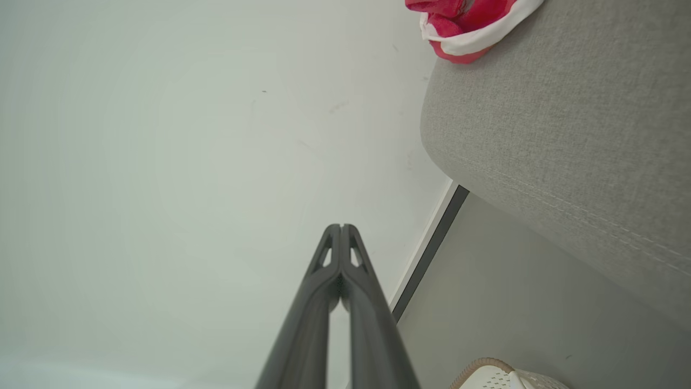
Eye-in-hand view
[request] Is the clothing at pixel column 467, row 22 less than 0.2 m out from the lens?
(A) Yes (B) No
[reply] (B)
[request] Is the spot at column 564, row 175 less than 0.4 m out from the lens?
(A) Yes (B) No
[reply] (A)
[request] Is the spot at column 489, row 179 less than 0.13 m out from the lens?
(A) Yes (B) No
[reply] (B)
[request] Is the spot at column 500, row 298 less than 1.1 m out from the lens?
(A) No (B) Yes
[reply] (B)
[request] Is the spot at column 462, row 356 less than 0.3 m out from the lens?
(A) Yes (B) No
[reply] (B)
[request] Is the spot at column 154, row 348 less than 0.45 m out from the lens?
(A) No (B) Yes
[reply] (A)
